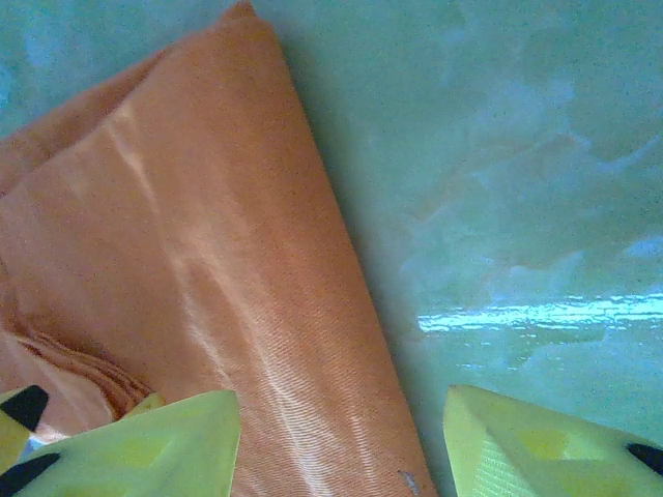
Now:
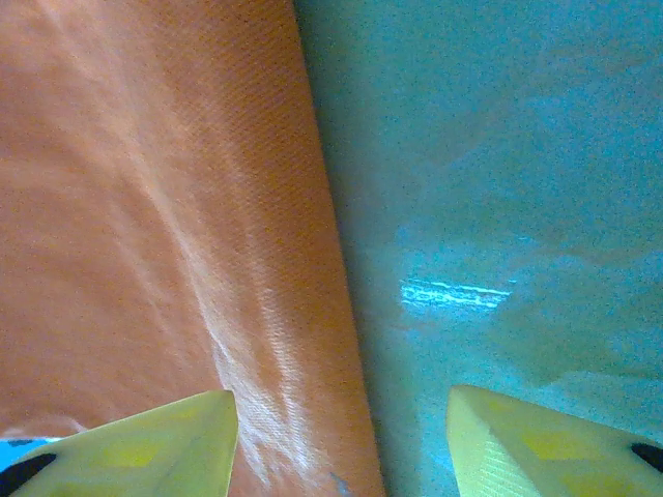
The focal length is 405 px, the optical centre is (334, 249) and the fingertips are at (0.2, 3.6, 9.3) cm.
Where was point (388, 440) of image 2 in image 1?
[427, 438]
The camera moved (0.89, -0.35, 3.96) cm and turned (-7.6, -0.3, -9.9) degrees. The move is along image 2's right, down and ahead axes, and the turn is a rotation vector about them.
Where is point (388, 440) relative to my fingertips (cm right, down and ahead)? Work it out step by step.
Same point in image 1: (427, 438)
Lens distortion: small
Without the rotation = (427, 438) rotated by (7.6, 0.3, 9.9) degrees = (397, 389)
Shift in y = 389 − 440 = -51 px
Pixels from centre = 389 − 249 = 140 px
Depth = (focal length × move down − pixels from centre × move ahead) ÷ shift = (405 × (-0.35) − 140 × 3.96) ÷ (-51) = (-141.75 − 554.4) ÷ (-51) = -696.15 ÷ (-51) = 13.7 cm
Right of the camera = (x − centre x) × depth ÷ focal length = (388 − 334) × 13.7 ÷ 405 = 1.8 cm
Down from the camera = (y − centre y) × depth ÷ focal length = (440 − 249) × 13.7 ÷ 405 = 6.5 cm
From the fingertips = (right, down, depth) − fingertips = (1.8, 6.5, 13.7) − (0.2, 3.6, 9.3) = (1.6, 2.9, 4.4) cm
Between the fingers? no
